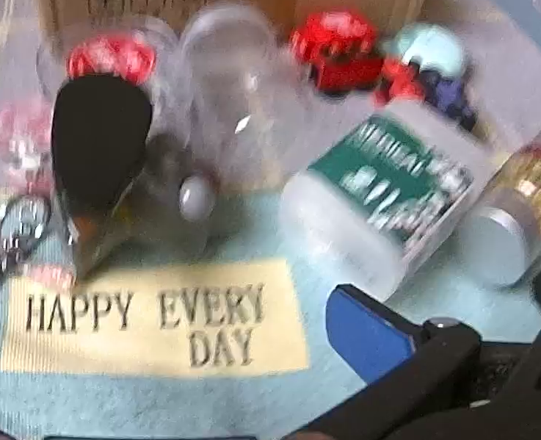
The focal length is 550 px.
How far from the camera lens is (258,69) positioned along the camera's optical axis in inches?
12.06

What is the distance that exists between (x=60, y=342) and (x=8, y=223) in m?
0.065

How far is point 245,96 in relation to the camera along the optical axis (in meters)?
0.308

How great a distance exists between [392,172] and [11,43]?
24.8 centimetres

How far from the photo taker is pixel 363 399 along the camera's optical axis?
0.257ft

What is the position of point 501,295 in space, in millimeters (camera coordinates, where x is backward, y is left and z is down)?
(-249, -114, 38)

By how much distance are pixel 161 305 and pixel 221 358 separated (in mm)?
34

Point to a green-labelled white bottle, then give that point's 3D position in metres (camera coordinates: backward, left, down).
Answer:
[384,195], at (-0.220, -0.047, -0.009)

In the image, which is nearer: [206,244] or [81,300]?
[81,300]

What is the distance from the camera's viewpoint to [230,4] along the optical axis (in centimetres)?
27.6

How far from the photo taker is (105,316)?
0.702ft

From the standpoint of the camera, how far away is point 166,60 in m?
0.258

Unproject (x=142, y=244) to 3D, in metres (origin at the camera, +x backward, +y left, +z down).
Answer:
(-0.237, 0.056, 0.011)

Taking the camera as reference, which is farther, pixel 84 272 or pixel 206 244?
pixel 206 244

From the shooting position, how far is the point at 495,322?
0.240 meters

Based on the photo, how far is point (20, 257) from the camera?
21.9 cm

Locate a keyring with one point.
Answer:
(9, 239)

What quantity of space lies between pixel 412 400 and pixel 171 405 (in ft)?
0.440
